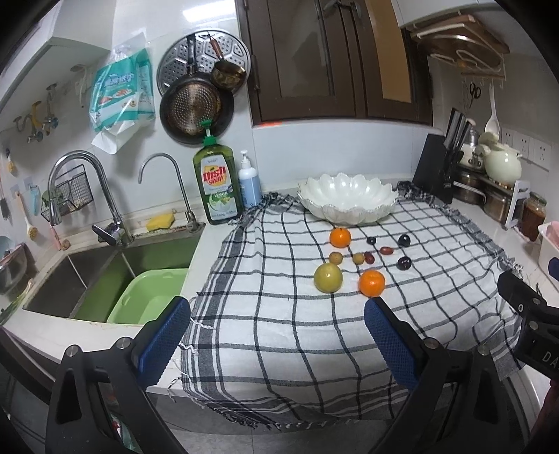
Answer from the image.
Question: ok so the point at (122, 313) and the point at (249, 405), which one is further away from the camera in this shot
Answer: The point at (122, 313)

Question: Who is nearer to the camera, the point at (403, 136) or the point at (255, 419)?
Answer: The point at (255, 419)

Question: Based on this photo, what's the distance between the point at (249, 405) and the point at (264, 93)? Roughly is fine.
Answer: Approx. 0.80 m

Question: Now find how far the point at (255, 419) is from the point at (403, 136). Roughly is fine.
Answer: Approx. 0.93 m

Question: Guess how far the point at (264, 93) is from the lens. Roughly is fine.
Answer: Approx. 0.59 m

